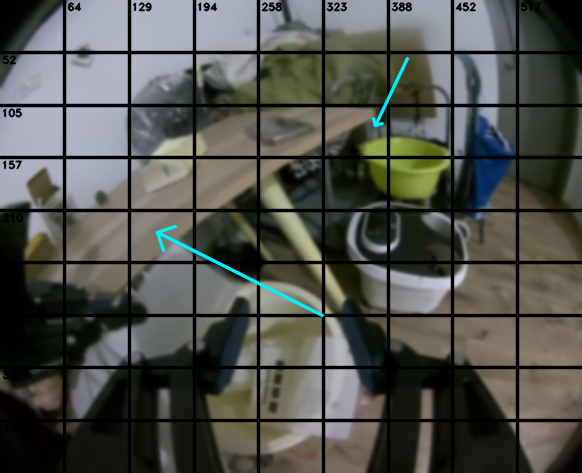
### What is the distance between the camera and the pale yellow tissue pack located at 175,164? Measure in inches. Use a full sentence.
Measured from the camera, the pale yellow tissue pack located at 175,164 is 11.3 inches away.

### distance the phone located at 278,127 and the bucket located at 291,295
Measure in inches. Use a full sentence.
Between the phone located at 278,127 and the bucket located at 291,295, the distance is 10.5 inches.

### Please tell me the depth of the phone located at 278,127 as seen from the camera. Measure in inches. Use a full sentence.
The photo places the phone located at 278,127 at a depth of 13.2 inches.

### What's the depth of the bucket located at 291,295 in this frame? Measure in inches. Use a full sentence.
The bucket located at 291,295 has a depth from the camera of 11.5 inches.

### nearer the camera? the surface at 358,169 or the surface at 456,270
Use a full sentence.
Checking the surface at 358,169 against the surface at 456,270, the one with less depth is the surface at 456,270.

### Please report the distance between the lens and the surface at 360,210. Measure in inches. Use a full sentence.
In this image, the depth of the surface at 360,210 is roughly 29.9 inches.

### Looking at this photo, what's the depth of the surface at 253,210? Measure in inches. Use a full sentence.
Measured from the camera, the surface at 253,210 is 49.9 inches away.

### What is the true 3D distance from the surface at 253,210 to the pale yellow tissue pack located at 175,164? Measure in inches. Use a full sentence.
The estimated distance from the pale yellow tissue pack located at 175,164 to the surface at 253,210 is 38.8 inches.

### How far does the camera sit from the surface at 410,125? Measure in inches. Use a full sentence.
The distance between the lens and the surface at 410,125 is 53.8 inches.

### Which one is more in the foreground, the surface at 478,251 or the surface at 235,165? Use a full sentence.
In the comparison between the surface at 478,251 and the surface at 235,165, the closer to the camera is the surface at 235,165.

